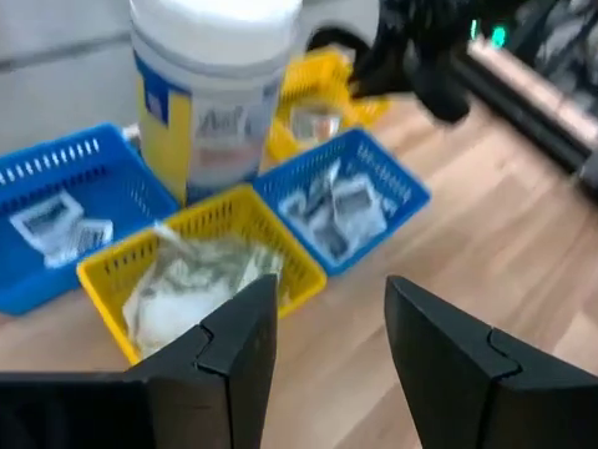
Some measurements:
| gripper lateral delta to the blue bin at (89, 164) | Left by 7.8 in. |
| fingertip distance (the small white packet at (45, 222)) | 12.9 in. |
| the yellow bin at (233, 212) depth | 14.3 in. |
| the blue bin at (89, 164) distance from viewpoint | 14.4 in. |
| left/right shift for the yellow bin at (233, 212) | Left by 2.6 in. |
